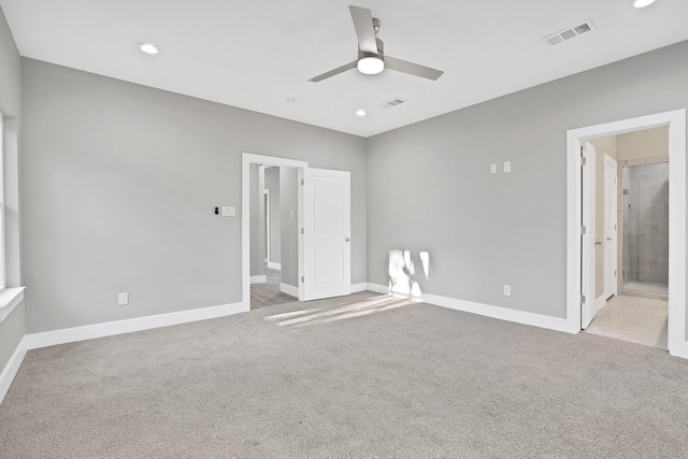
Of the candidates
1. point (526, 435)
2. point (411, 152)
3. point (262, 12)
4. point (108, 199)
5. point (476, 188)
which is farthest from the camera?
point (411, 152)

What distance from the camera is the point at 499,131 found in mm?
4344

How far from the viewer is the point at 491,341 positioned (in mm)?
3482

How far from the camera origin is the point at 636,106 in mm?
3266

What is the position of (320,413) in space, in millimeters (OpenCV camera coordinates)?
(-144, 1144, 2154)

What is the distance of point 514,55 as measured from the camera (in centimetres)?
323

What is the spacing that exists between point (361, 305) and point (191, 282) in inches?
91.2

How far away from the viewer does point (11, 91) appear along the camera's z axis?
288 centimetres

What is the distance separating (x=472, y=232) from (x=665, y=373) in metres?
2.36

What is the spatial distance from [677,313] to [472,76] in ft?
9.60

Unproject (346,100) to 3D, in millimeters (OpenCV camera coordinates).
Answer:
(34, -1636, 4391)

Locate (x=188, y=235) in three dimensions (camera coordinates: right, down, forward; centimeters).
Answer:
(-190, 8, 425)

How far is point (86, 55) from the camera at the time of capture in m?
3.23

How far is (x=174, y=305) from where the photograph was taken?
13.5 ft

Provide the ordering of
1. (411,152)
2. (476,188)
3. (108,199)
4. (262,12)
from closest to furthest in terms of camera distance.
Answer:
(262,12)
(108,199)
(476,188)
(411,152)

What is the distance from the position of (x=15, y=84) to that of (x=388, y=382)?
13.3 feet

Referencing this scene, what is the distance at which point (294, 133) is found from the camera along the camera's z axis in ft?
17.2

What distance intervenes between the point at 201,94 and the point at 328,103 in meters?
1.55

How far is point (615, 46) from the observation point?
308cm

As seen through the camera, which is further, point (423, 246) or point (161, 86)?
point (423, 246)

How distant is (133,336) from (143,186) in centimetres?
164

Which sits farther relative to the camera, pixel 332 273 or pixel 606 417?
pixel 332 273
